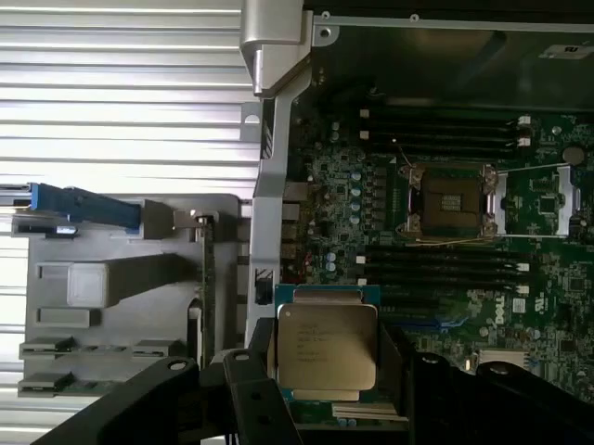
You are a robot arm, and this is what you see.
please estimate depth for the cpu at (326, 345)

Approximately 13.7 centimetres.

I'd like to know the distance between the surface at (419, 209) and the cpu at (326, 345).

I'd say 24.5 centimetres.

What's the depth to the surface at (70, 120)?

That's 38.5 centimetres.

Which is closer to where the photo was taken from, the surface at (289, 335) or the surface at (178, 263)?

Pretty sure it's the surface at (289, 335).

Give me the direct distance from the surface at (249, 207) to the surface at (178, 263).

Around 9.1 centimetres.

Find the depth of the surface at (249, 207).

It's roughly 37.3 centimetres from the lens.

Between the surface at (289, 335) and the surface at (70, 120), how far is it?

My estimate is 37.5 centimetres.

